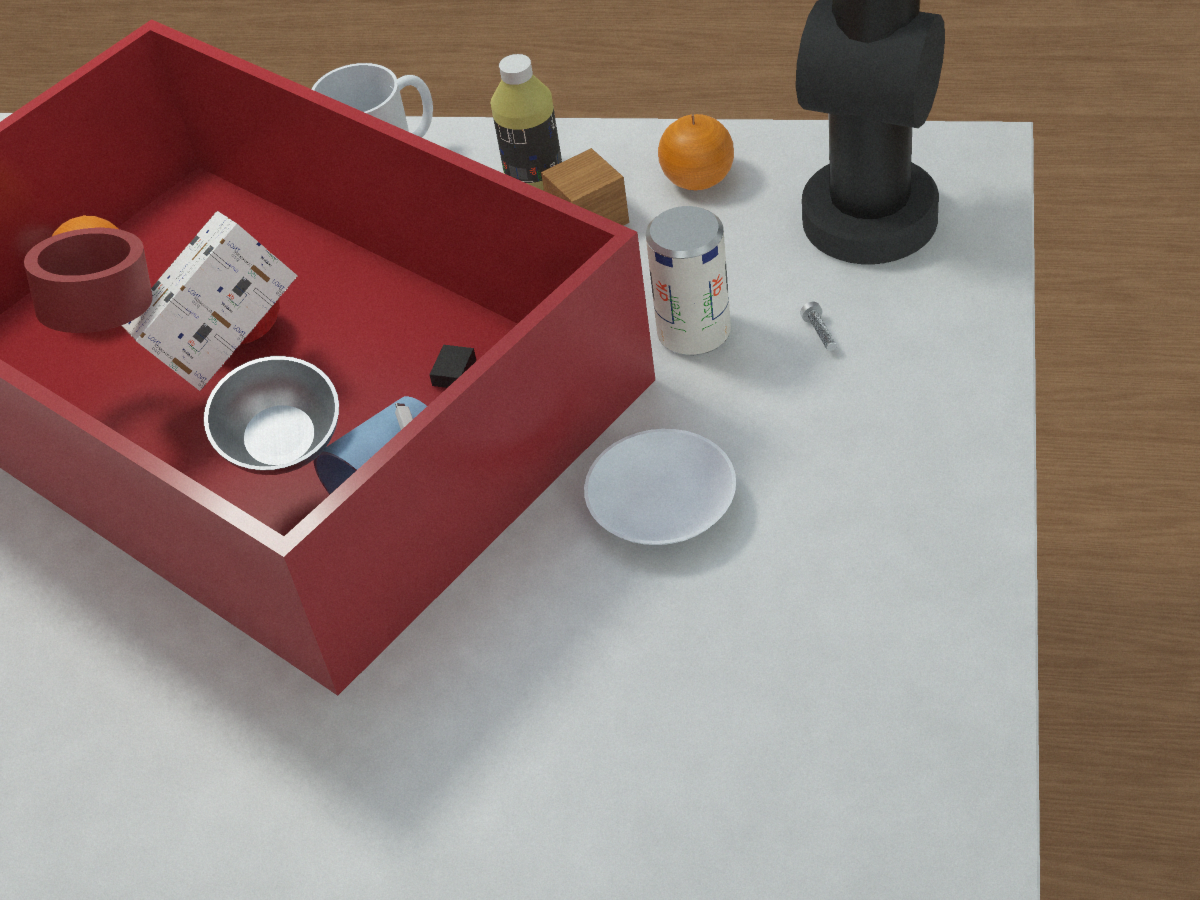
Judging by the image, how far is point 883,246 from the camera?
1560mm

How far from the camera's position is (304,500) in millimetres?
1458

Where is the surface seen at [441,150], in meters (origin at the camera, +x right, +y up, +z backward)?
(-0.136, 0.257, -1.487)

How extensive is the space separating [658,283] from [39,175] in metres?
0.611

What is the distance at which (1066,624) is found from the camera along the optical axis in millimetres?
2175

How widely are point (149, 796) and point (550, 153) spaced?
28.80 inches

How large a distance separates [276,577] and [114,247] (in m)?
0.407

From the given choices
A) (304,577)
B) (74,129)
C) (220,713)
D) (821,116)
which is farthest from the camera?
(821,116)

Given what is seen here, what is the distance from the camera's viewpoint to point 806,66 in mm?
1464

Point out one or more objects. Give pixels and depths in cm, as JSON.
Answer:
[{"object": "cube", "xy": [589, 185], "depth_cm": 161.3}, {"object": "bowl", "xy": [272, 415], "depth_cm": 142.1}]

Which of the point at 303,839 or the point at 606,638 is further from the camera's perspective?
the point at 606,638

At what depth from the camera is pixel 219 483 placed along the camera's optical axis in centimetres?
148.2

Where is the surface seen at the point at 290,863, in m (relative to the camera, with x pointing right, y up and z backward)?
(-0.220, -0.294, -1.228)

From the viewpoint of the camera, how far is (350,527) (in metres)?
1.245

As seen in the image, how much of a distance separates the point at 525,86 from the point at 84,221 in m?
0.427

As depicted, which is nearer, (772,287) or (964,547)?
(964,547)

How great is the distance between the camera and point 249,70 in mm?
1601

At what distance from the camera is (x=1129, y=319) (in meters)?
2.522
